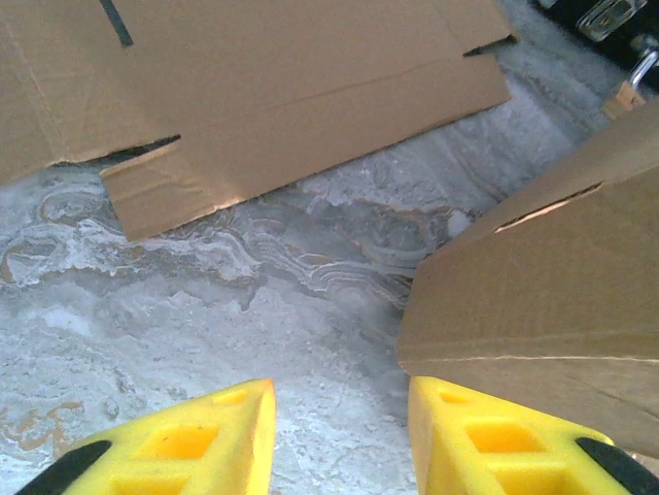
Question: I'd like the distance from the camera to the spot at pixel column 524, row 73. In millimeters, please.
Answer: Around 304 mm.

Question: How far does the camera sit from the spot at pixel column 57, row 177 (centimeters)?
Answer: Around 16.8 cm.

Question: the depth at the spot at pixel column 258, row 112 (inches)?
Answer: Around 7.9 in.

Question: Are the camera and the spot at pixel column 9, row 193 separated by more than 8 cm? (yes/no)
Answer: Yes.

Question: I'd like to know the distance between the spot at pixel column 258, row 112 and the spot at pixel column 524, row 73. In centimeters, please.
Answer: Around 21.9 cm.

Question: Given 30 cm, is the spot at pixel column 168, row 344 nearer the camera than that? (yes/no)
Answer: Yes.

